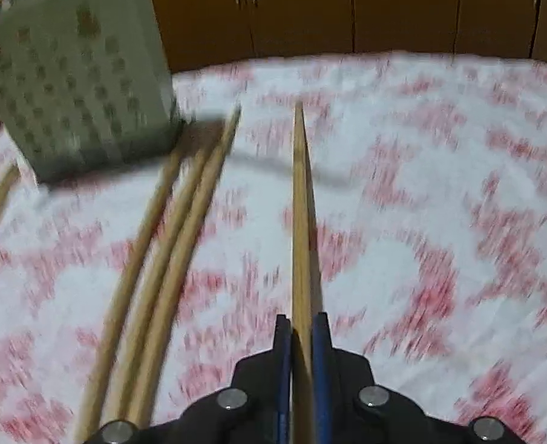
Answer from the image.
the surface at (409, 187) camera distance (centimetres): 20.3
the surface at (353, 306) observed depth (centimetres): 15.5
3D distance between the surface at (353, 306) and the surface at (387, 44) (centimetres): 139.1
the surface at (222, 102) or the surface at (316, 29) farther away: surface at (316, 29)
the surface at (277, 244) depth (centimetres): 18.5
